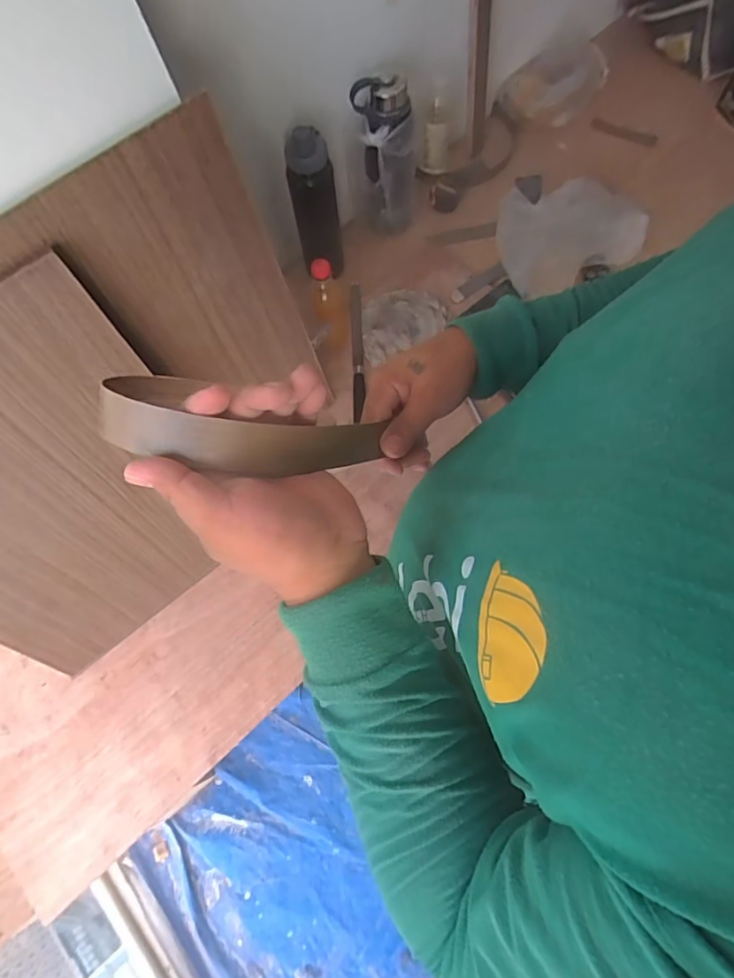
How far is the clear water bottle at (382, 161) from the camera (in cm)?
89.9
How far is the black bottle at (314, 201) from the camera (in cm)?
87.9
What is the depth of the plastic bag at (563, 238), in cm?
94.6
